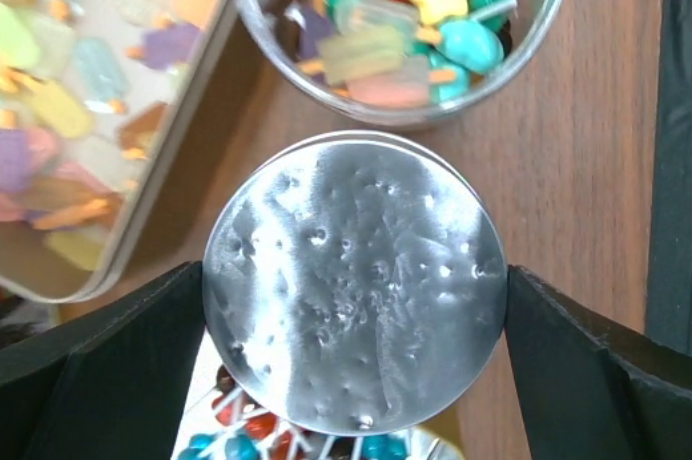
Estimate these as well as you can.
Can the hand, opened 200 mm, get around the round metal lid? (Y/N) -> Y.
